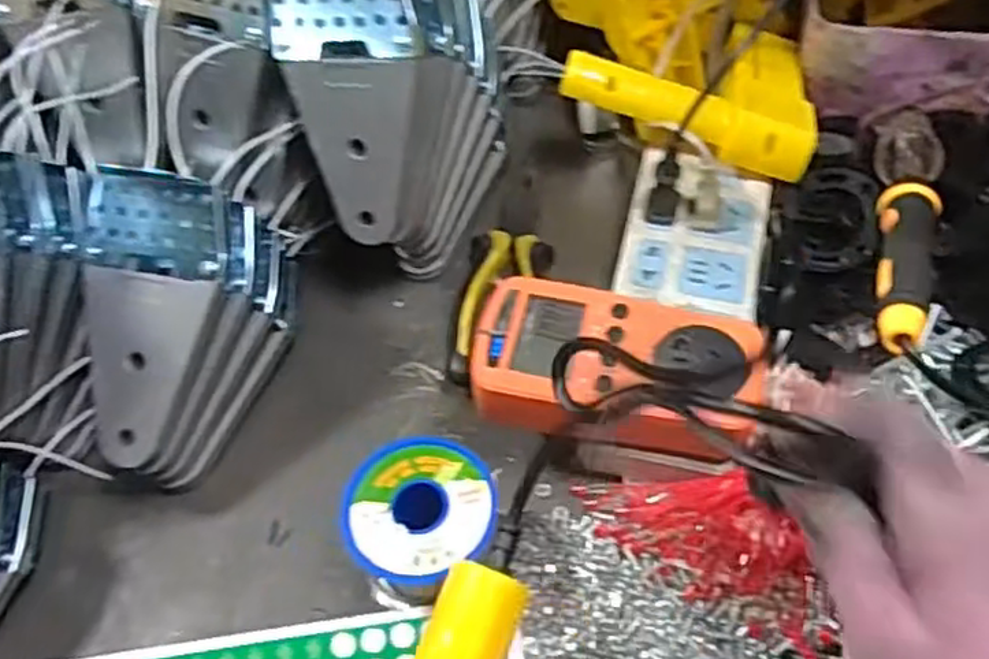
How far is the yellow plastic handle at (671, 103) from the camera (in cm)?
48.8
